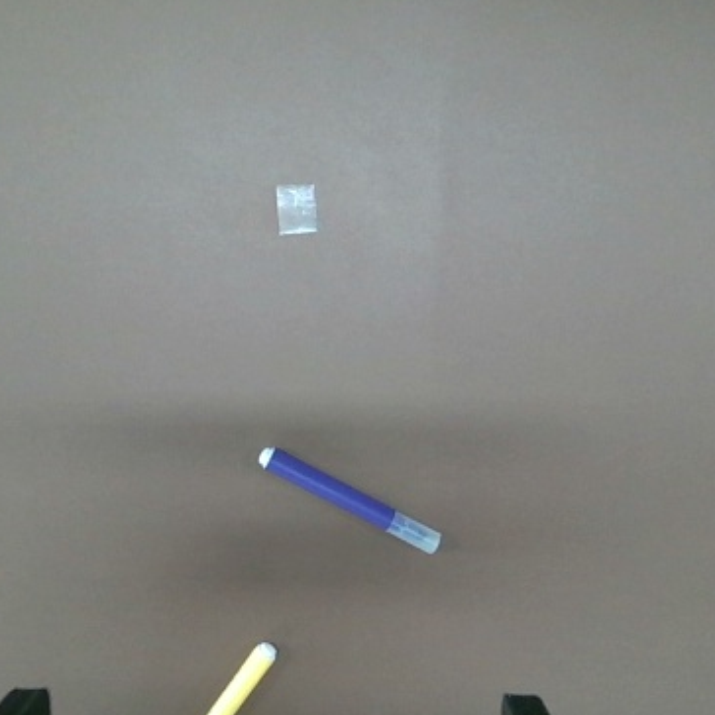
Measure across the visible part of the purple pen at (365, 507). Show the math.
True size ≈ 13.4 cm
Endpoints: (262, 454), (439, 545)
Size in pixels = sqrt((439 - 262)^2 + (545 - 454)^2) = 199 px
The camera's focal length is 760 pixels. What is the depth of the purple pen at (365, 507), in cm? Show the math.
Distance = focal length * true size / size in pixels = 760 * 13.4 / 199 = 51.2 cm
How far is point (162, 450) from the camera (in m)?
0.51
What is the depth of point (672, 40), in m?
0.46
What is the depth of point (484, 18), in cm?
45.9
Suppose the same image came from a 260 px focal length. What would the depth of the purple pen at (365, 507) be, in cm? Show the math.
Distance = focal length * true size / size in pixels = 260 * 13.4 / 199 = 17.5 cm
